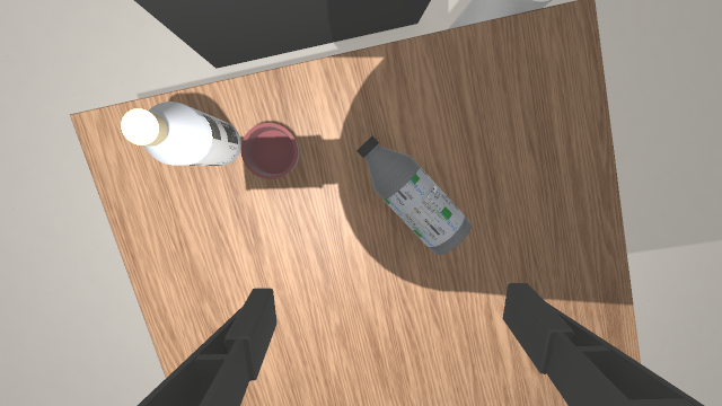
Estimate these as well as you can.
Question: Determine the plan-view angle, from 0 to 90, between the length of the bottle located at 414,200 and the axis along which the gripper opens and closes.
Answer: 47 degrees

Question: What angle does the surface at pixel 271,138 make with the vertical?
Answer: 90 degrees

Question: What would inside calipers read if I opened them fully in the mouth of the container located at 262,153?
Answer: 6.4 cm

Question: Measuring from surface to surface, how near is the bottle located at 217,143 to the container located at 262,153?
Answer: 0.9 cm

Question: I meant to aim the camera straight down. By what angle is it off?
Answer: 8 degrees

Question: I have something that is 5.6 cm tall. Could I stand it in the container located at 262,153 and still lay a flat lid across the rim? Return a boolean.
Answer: False

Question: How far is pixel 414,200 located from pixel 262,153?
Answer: 22.1 cm

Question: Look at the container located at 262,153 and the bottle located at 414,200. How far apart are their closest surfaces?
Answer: 7.8 cm

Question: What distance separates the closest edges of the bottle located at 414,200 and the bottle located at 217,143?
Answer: 15.9 cm

